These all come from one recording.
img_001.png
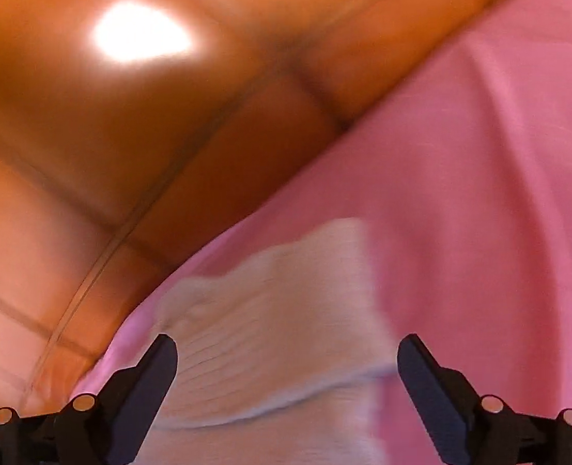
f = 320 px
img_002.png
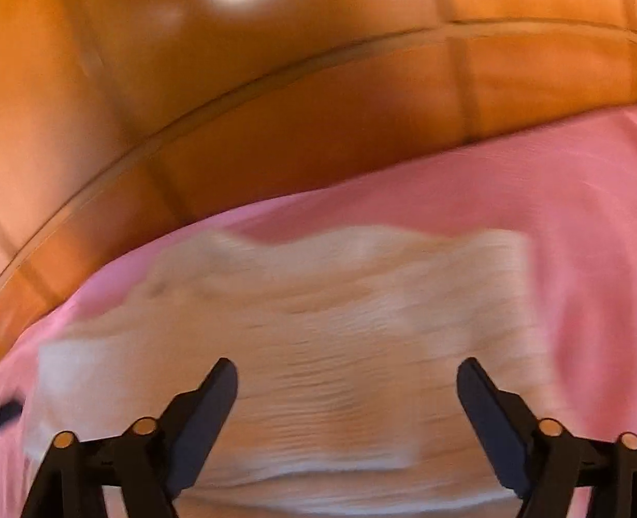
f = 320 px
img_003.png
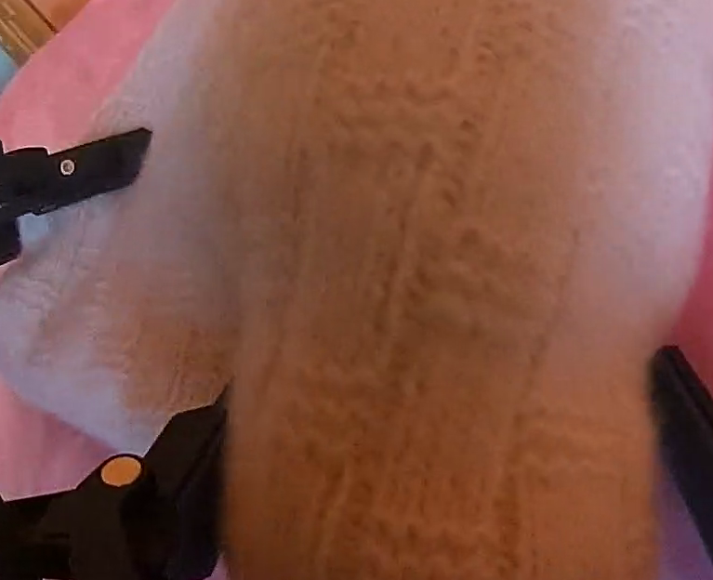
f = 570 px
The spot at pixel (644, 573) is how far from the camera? Maybe 7.6 cm.
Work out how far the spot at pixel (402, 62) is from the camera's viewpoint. Its depth is about 8.7 cm.
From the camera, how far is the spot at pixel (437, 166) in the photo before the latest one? The spot at pixel (437, 166) in the photo before the latest one sits about 26.2 cm away.
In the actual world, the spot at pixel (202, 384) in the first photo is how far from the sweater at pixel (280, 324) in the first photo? Somewhere around 10.9 cm.
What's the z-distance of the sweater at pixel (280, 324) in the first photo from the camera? It's about 26.6 cm away.
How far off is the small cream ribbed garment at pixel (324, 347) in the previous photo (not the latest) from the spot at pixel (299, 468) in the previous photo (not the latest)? 5.8 cm
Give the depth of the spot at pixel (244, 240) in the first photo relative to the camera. Its depth is about 42.4 cm.
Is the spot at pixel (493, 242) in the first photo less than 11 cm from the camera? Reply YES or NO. NO
